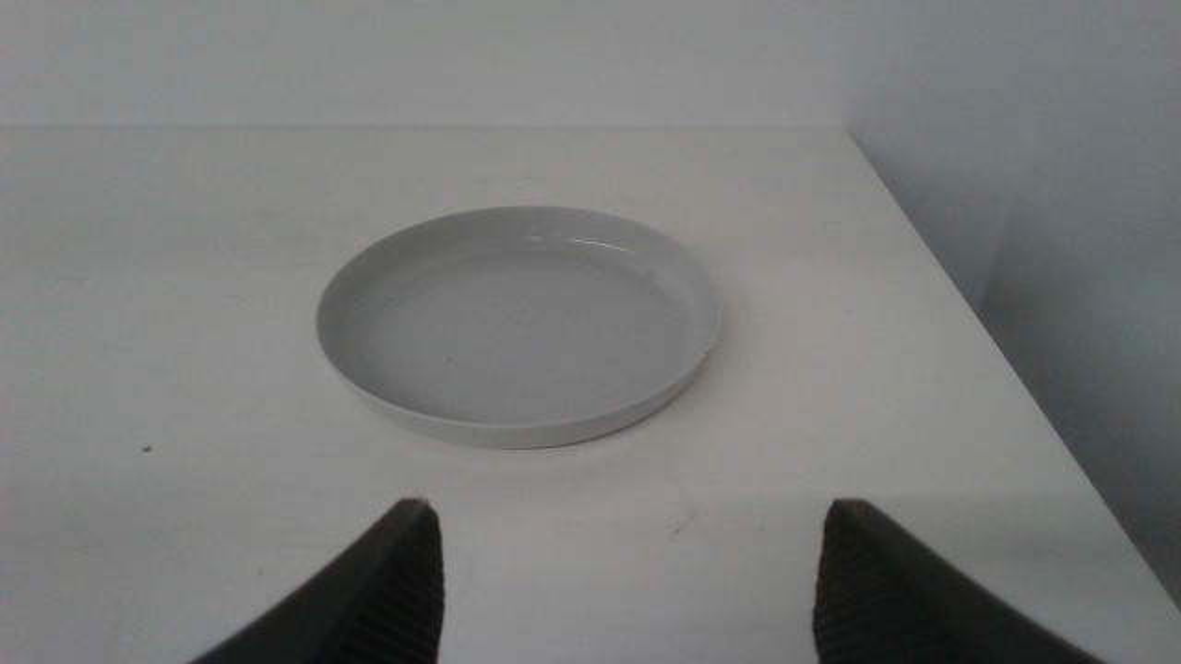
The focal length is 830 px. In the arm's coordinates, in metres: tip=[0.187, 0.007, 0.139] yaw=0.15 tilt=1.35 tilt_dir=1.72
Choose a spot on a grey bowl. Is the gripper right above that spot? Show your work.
Grey bowl: pixel (521, 321)
Going straight down, the gripper lands: below the picture
Error right in the picture ~ -0.041 m
Error up in the picture ~ 0.264 m
Picture right, in the arm's axes = (cos(yaw), sin(yaw)) = (cos(0.15), sin(0.15)) = (0.989, 0.149)
Picture up, in the arm's axes = (-sin(yaw), cos(yaw)) = (-0.149, 0.989)
Move = error right * picture right + error up * picture up = -0.041 * (0.989, 0.149) + 0.264 * (-0.149, 0.989) = (-0.080, 0.255) m
Target = tip + move = (0.187, 0.007) + (-0.080, 0.255) = (0.107, 0.262) m
Length of the move = sqrt((-0.080)**2 + 0.255**2) = 0.267 m
Lined up (within 0.02 m)? 0.267 >= 0.02, so no
